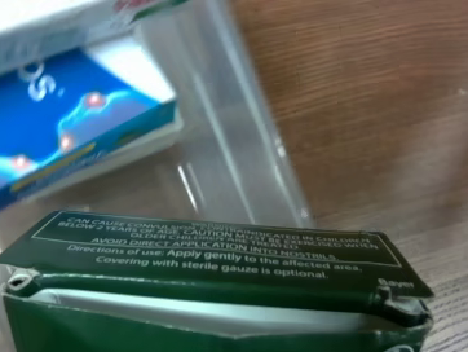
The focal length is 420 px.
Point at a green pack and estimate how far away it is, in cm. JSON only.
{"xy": [217, 337], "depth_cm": 6.0}
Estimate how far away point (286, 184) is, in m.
0.23
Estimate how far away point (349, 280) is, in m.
0.07
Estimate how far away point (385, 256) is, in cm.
7.4
